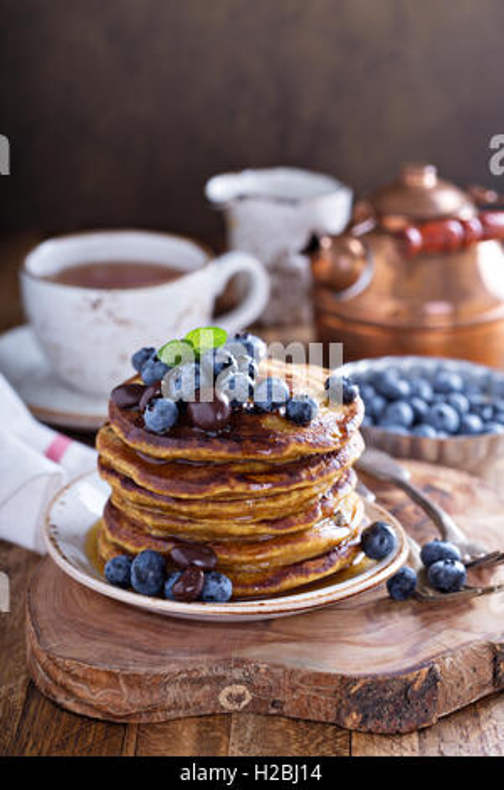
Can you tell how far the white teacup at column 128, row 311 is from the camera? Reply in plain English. The camera is 77.1 cm from the white teacup at column 128, row 311.
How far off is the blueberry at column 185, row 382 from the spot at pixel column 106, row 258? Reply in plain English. 26.1 cm or so.
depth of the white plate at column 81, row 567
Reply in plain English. Close to 61.7 cm.
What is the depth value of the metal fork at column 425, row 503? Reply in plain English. 68.0 cm, roughly.
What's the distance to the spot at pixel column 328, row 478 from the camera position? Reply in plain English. It's roughly 60.6 cm from the lens.
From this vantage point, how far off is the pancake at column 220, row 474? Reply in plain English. The depth is 59.2 cm.
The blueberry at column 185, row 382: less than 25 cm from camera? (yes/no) no
